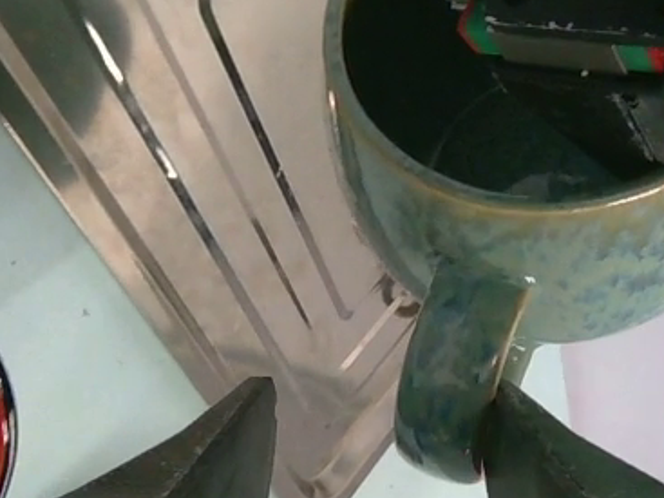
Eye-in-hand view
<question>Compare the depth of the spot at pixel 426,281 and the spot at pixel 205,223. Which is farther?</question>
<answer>spot at pixel 205,223</answer>
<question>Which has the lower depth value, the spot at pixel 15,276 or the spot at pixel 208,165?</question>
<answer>spot at pixel 15,276</answer>
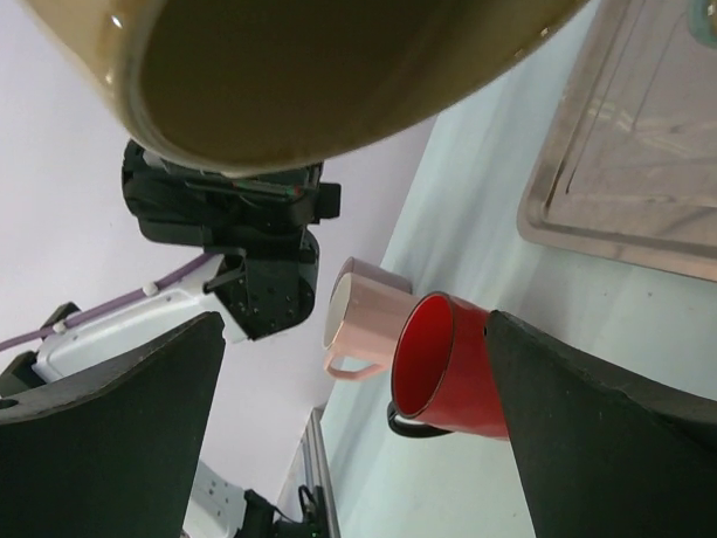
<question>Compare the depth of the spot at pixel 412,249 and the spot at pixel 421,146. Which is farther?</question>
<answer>spot at pixel 421,146</answer>
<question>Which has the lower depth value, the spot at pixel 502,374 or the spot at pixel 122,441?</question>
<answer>spot at pixel 122,441</answer>
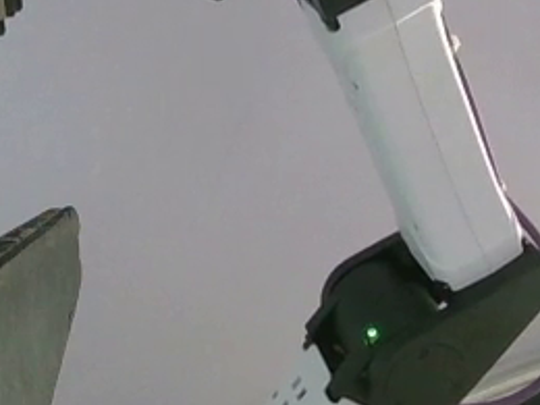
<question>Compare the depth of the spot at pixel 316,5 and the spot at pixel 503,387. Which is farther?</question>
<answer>spot at pixel 503,387</answer>
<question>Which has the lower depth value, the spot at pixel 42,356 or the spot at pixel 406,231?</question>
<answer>spot at pixel 42,356</answer>
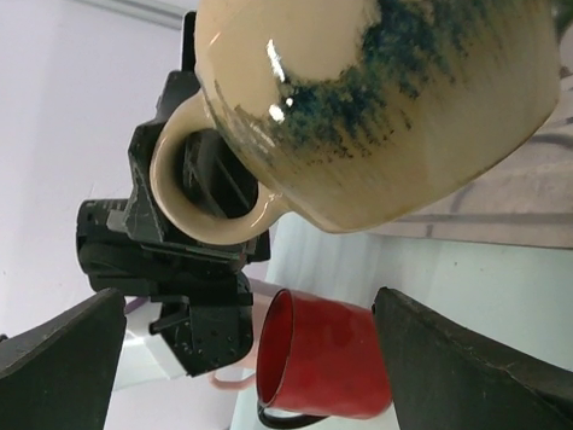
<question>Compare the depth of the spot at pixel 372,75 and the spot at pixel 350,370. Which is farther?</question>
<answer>spot at pixel 350,370</answer>
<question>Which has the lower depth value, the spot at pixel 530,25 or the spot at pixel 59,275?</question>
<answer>spot at pixel 530,25</answer>
